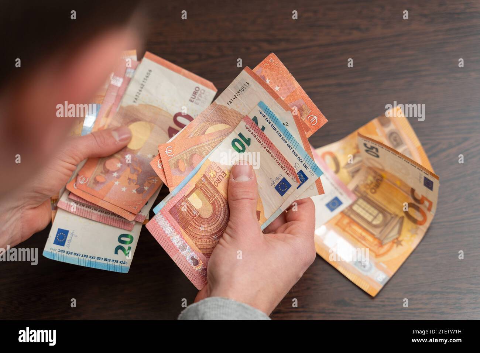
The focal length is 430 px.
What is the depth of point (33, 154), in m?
0.532
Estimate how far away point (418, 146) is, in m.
0.532
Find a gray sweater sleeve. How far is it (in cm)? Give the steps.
Position in the image: (220, 310)
Opposite edges: (183, 310), (266, 314)
Size in the image = √((266 - 183)² + (314 - 310)²) = 83 px
Real size ≈ 7.5 cm
Distance = focal length × real size / size in the image = 430 × 7.5 / 83 = 38.9 cm
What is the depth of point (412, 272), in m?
0.519
